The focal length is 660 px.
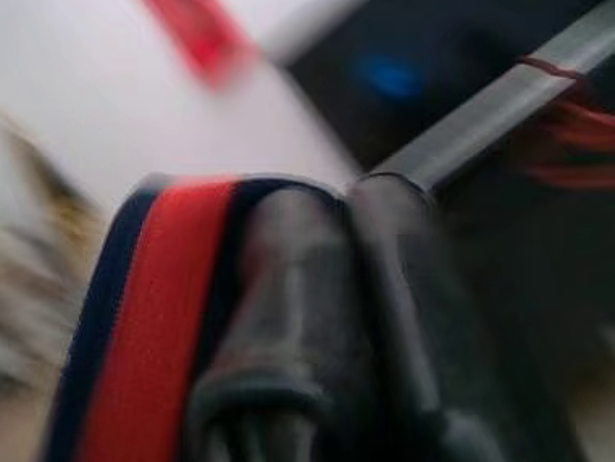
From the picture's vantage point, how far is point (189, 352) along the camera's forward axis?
0.086 metres

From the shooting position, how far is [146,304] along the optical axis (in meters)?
0.092

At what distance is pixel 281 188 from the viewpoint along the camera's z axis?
0.098 metres

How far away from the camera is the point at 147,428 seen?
3.27 inches

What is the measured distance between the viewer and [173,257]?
9.4 cm

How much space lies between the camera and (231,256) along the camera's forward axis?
87 millimetres

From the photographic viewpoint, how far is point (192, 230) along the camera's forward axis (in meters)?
0.094

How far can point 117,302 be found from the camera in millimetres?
95

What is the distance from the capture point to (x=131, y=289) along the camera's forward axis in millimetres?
95
